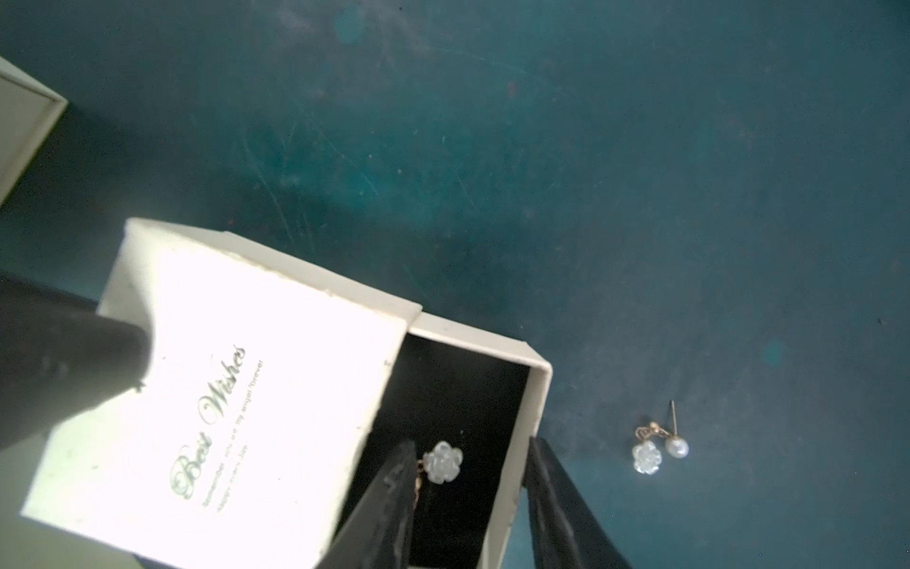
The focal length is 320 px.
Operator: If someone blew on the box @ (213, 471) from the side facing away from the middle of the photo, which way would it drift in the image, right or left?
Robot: Right.
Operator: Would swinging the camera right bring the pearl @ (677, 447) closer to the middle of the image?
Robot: Yes.
